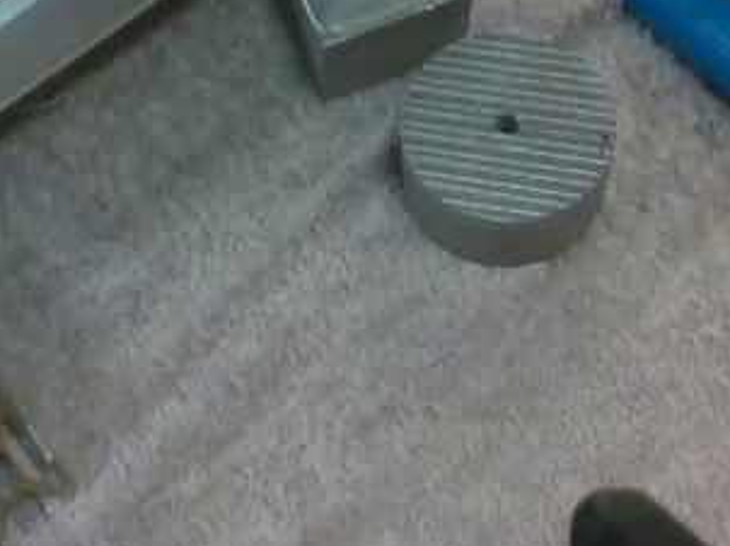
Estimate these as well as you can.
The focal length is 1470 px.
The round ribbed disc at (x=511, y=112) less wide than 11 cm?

yes

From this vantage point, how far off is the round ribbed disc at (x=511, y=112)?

Maybe 0.339 m.

